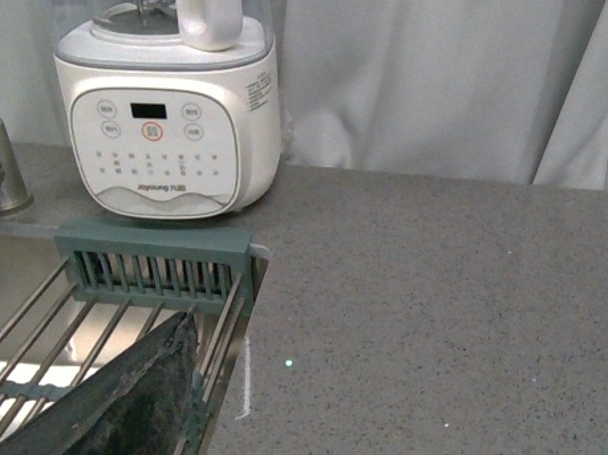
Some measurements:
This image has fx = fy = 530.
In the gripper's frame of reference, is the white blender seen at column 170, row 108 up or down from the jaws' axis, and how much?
down 68 millimetres

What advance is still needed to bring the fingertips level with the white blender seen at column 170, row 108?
around 375 millimetres

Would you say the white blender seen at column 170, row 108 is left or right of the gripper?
left

